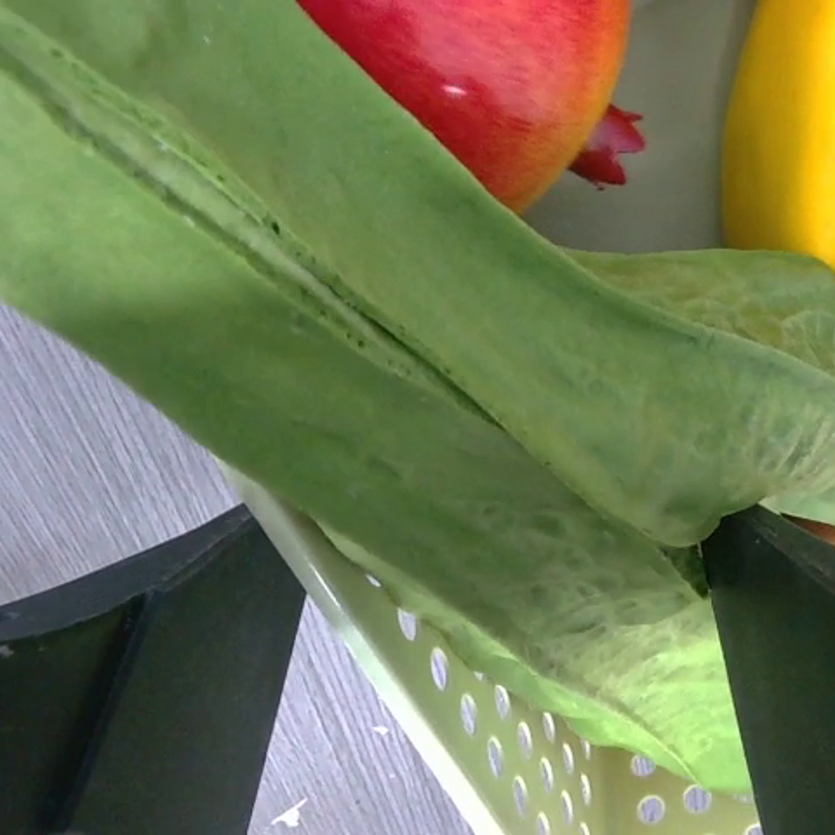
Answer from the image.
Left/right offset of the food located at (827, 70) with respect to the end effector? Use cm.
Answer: right: 5.8 cm
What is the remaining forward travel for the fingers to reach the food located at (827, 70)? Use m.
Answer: 0.044 m
